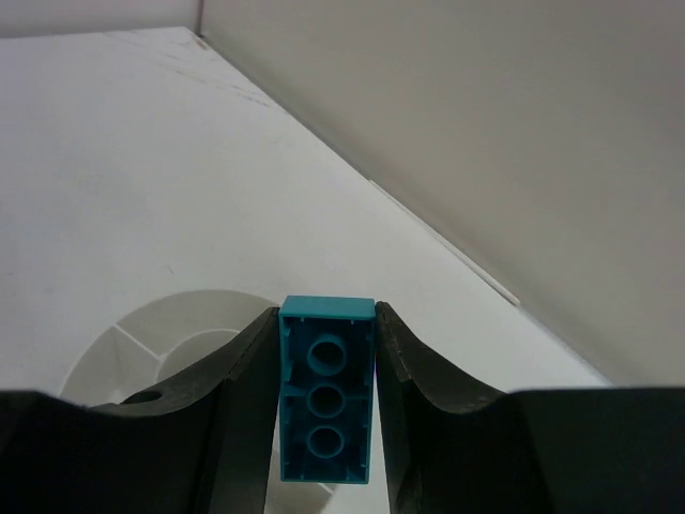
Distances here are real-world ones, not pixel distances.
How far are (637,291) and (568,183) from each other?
12.4 cm

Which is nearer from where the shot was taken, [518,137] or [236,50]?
[518,137]

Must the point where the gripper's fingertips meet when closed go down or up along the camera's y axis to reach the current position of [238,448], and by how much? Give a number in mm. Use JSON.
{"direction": "down", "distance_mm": 18}

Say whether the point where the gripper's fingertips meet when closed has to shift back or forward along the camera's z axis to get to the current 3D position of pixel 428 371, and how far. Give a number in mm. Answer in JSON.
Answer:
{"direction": "back", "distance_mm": 63}

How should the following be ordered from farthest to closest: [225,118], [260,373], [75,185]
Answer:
[225,118], [75,185], [260,373]

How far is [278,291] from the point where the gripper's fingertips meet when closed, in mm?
246

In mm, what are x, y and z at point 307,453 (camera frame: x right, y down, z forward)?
(-13, 65, 142)

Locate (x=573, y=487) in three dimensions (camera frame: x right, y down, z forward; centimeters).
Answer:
(1.6, 1.6, 2.9)

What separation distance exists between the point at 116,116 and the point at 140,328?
340 millimetres

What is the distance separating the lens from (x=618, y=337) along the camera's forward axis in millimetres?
437

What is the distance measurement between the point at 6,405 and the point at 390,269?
424 millimetres

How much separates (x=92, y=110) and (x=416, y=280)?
406 mm

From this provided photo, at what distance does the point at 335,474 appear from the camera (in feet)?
0.461

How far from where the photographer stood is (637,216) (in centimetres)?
38.0

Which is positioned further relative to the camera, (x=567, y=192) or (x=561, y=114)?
(x=567, y=192)

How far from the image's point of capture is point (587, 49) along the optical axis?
1.154 ft

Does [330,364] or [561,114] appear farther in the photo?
[561,114]

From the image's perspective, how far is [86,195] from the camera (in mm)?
392

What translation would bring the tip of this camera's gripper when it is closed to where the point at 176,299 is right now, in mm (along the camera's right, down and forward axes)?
(-96, 4, 104)

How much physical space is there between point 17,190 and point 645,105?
542mm

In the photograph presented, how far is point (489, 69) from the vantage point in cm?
41.0

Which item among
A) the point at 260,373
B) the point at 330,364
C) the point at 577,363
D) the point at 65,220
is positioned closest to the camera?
the point at 260,373

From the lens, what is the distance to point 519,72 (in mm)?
393

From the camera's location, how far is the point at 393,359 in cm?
9.4

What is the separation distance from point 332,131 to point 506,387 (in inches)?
15.12

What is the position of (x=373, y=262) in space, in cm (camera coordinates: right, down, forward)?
(3.0, 0.3, 44.9)

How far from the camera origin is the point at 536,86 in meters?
0.389
